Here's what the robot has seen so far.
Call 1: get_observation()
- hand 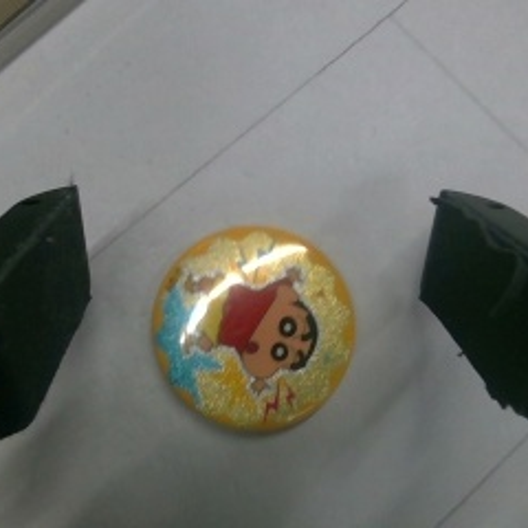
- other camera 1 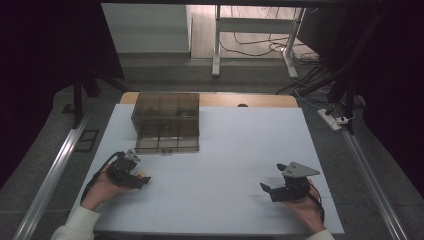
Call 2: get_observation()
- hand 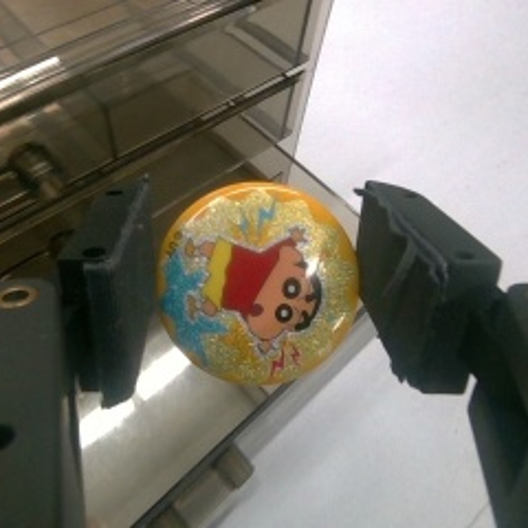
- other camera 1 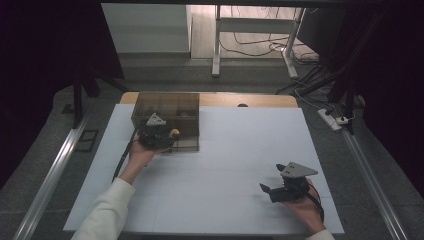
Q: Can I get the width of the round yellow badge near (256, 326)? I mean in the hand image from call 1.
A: 1.7 inches.
